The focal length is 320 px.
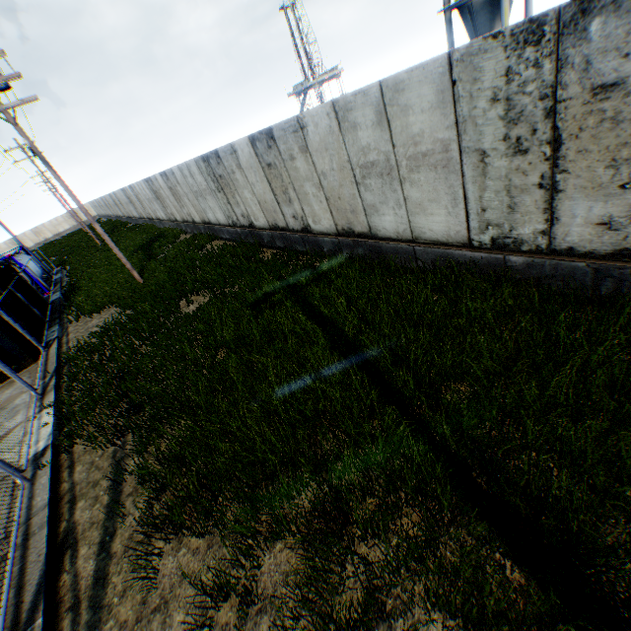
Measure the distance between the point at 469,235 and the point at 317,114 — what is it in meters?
3.92

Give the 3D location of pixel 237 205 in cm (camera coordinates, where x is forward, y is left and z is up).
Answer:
(1222, 304, 426)

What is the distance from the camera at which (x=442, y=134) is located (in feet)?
16.1

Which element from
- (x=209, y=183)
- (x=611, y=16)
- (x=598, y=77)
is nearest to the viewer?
(x=611, y=16)

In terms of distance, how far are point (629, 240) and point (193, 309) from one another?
1034cm

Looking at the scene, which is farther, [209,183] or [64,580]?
[209,183]

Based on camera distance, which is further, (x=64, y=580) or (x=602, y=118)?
(x=64, y=580)

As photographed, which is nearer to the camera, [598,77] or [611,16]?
[611,16]

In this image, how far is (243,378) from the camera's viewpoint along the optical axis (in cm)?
606

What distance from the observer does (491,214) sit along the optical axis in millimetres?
5109

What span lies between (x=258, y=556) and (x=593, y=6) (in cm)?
673

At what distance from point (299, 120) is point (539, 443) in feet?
24.0

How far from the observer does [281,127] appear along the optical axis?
7570 mm

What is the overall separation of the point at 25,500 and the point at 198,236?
14.0m

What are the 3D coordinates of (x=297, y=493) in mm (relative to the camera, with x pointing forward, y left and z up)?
(4141, 239, -2336)

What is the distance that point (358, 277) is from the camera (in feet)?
24.4

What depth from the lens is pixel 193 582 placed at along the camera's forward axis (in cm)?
351

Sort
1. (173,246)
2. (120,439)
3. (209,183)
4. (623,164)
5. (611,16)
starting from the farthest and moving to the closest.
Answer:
1. (173,246)
2. (209,183)
3. (120,439)
4. (623,164)
5. (611,16)

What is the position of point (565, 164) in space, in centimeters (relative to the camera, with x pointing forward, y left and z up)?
(402, -318, 193)

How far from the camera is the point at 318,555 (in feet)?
11.0

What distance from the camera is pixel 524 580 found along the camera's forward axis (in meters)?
2.68

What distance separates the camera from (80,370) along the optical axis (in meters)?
9.12

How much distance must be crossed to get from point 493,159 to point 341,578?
18.6 feet
